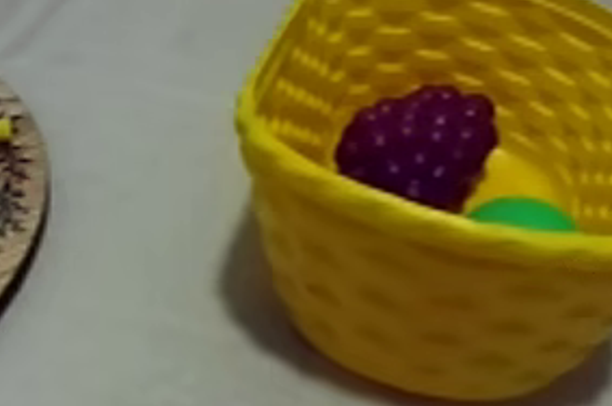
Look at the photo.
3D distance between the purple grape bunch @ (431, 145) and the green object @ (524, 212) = 2.5 inches.
